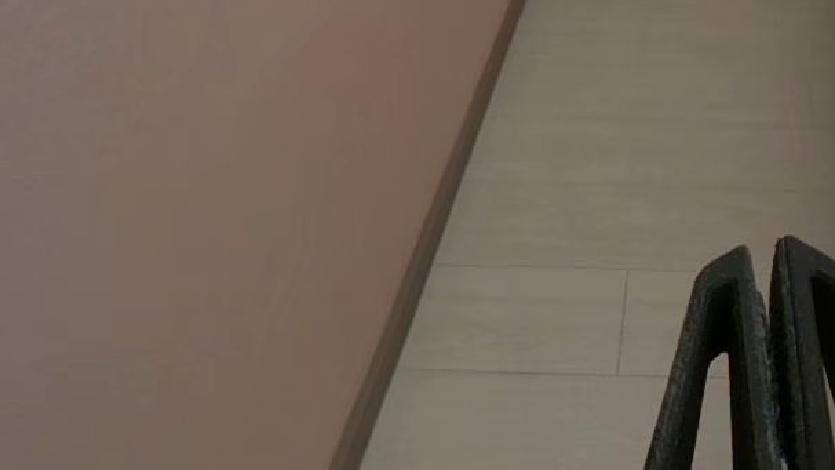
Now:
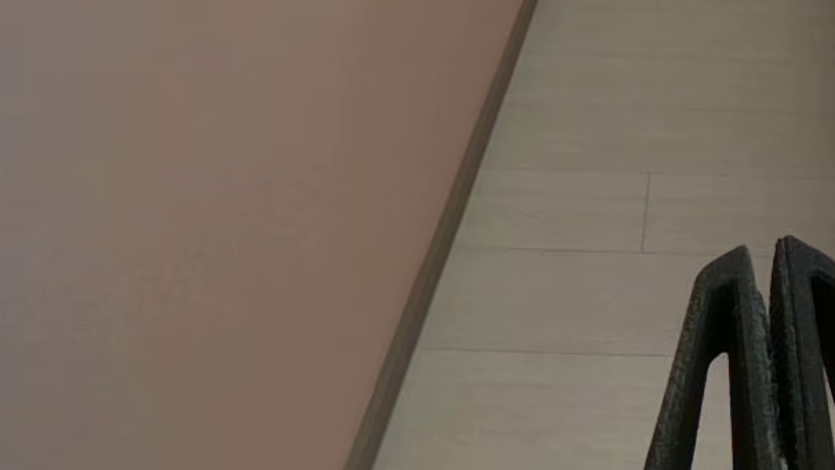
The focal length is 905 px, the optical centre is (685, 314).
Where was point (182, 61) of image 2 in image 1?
out of view
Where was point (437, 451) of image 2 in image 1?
out of view
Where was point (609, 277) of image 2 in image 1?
[579, 408]
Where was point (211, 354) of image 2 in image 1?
out of view
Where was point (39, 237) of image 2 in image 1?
out of view
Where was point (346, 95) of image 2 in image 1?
[238, 240]
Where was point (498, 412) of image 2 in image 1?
out of view
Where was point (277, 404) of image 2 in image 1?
out of view
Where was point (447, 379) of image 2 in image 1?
out of view
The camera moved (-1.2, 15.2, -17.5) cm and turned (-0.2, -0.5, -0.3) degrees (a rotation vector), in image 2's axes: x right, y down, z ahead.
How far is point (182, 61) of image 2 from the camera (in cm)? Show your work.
Same point in image 1: out of view, so can't triangulate
Depth by eye ≈ 60.1 cm
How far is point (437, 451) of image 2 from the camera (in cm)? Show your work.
Same point in image 1: out of view, so can't triangulate
Depth by eye ≈ 97.8 cm
